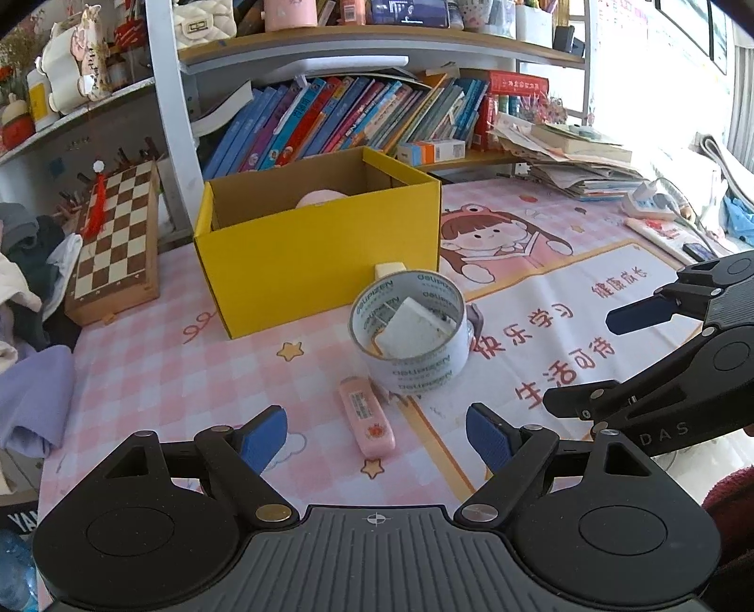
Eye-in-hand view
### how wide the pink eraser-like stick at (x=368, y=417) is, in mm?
25 mm

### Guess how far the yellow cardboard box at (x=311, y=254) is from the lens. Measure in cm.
31.5 cm

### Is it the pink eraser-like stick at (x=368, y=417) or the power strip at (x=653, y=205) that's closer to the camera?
the pink eraser-like stick

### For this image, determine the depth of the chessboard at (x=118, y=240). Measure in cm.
38.8 cm

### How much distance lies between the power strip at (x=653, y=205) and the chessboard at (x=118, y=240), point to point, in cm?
95.4 cm

